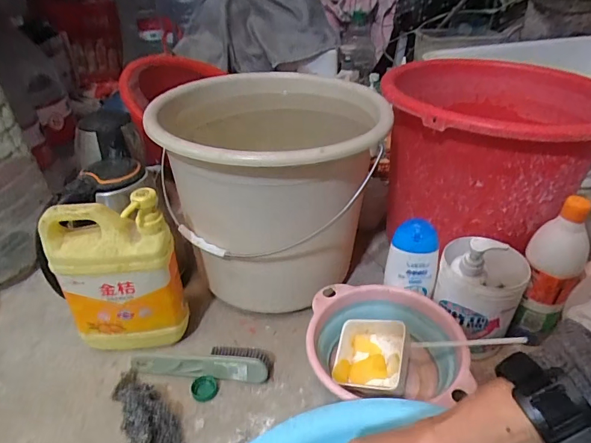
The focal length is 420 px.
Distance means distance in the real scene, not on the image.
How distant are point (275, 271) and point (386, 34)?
1.11 meters

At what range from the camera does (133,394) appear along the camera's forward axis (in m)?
0.49

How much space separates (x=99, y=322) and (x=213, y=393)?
7.17 inches

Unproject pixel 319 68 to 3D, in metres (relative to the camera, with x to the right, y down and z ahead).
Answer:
(0.068, -0.438, 1.208)

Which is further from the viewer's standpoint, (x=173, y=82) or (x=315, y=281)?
(x=173, y=82)

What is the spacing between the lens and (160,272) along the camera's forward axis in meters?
0.53

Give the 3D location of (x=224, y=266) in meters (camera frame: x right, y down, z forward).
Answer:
(-0.104, 0.066, 0.613)

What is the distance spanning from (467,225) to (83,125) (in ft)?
2.26

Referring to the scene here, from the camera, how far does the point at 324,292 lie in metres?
0.58

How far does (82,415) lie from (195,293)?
237 mm

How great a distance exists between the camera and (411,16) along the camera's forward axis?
136.1cm

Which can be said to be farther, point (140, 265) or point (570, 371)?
point (140, 265)

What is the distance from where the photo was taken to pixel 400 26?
135.7cm

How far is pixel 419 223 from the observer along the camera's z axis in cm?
54.7

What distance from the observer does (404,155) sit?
0.63 m

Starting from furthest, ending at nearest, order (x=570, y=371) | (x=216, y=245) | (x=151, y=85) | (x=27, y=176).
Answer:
(x=151, y=85) → (x=27, y=176) → (x=216, y=245) → (x=570, y=371)

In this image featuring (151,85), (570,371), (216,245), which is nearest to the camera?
(570,371)

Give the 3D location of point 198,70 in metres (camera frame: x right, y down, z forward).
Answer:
(-0.280, -0.437, 1.212)

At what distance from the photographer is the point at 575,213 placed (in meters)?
0.50

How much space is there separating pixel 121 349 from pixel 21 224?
347 mm

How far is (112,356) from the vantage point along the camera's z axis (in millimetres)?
594

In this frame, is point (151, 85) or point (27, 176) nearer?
point (27, 176)

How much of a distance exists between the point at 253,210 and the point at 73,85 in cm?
118.9
